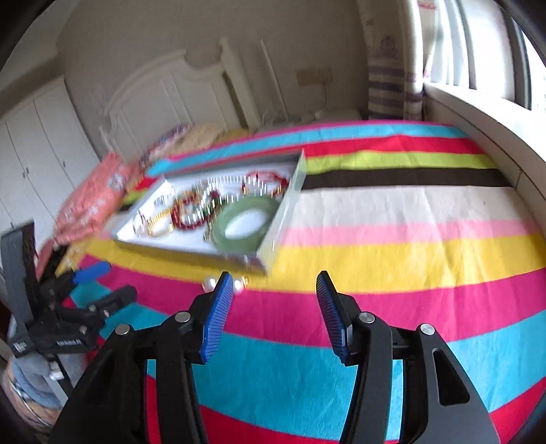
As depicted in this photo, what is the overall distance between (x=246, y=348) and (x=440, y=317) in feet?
0.472

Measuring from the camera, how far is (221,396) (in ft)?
0.360

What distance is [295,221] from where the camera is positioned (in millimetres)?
219

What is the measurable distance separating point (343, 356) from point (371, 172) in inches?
9.27

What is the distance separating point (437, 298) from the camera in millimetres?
114

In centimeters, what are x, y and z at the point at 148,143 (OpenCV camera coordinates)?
(-98.6, -64.2, 134.0)

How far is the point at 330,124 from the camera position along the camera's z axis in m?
0.401

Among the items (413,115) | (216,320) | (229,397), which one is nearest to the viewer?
(216,320)

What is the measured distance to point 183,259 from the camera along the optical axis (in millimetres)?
210

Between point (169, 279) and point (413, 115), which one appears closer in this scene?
point (169, 279)

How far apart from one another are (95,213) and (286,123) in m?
1.114

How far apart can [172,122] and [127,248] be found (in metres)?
1.251

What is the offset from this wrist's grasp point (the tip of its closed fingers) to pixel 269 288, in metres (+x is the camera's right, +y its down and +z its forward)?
(-0.005, 0.015, 0.040)

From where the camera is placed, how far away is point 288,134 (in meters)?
0.416

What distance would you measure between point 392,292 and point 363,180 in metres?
0.149

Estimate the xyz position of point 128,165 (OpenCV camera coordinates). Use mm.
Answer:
(-998, -410, 1145)

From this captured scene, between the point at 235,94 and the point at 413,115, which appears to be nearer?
the point at 413,115

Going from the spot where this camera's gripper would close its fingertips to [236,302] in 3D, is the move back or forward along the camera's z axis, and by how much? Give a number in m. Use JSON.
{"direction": "forward", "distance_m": 0.039}

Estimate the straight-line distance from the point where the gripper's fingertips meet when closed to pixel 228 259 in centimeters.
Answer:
5.9

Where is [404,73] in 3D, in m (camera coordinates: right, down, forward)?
(0.346, -0.404, 0.366)

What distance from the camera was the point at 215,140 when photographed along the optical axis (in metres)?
1.061

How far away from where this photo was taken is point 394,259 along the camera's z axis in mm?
151

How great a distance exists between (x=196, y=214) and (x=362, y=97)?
3.374ft

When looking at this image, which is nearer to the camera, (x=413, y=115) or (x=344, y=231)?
(x=344, y=231)

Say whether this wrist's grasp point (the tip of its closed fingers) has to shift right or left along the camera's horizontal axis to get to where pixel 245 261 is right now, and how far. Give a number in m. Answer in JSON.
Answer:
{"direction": "left", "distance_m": 0.024}

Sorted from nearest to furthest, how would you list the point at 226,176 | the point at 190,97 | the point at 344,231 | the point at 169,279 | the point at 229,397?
the point at 229,397 → the point at 344,231 → the point at 169,279 → the point at 226,176 → the point at 190,97

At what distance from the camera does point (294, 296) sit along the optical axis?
157mm
